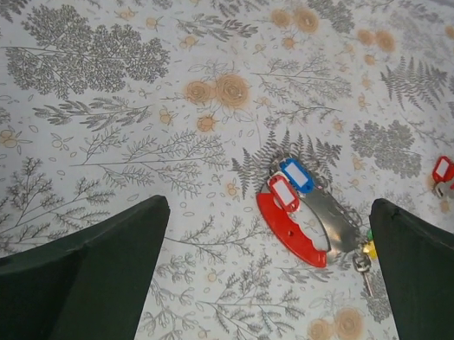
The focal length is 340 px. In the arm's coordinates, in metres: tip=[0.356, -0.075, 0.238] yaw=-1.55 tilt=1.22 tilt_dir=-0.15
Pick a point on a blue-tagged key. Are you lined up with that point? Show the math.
Blue-tagged key: pixel (291, 167)
Spot straight below the gripper: (178, 242)
Offset right in the picture: about 0.124 m
Offset up in the picture: about 0.090 m
Picture right, in the arm's axes = (cos(yaw), sin(yaw)) = (cos(-1.55), sin(-1.55)) = (0.021, -1.000)
Picture up, in the arm's axes = (-sin(yaw), cos(yaw)) = (1.000, 0.021)
Move = offset right * picture right + offset up * picture up = 0.124 * (0.021, -1.000) + 0.090 * (1.000, 0.021) = (0.093, -0.122) m
Goal = tip + move = (0.356, -0.075) + (0.093, -0.122) = (0.449, -0.197) m
Length of the move = sqrt(0.093^2 + (-0.122)^2) = 0.153 m
Lined up (within 0.02 m)? 0.153 >= 0.02, so no
